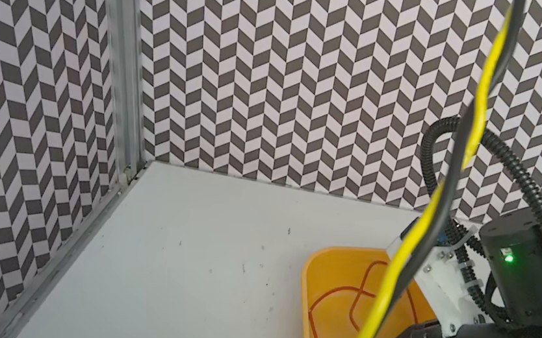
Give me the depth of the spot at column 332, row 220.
about 69.3 cm

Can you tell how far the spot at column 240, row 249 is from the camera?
about 61.4 cm

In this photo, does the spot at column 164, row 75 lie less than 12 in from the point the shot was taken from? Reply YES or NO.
NO

